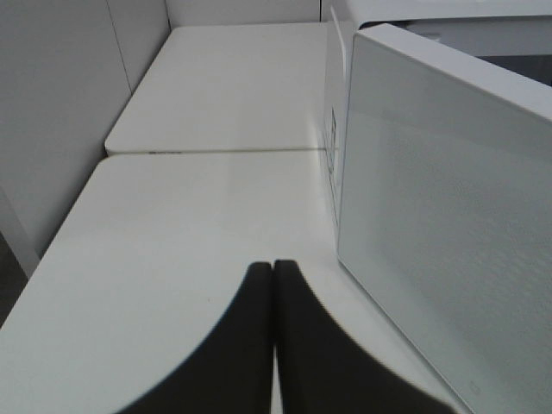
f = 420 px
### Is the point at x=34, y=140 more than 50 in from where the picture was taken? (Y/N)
N

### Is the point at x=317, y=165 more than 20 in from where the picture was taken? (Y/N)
Y

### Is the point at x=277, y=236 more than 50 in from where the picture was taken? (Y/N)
N

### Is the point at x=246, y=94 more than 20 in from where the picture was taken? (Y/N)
Y

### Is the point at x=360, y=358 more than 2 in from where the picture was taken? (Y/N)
Y

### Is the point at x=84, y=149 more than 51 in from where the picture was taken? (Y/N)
N

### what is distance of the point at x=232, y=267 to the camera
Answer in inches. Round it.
18 in

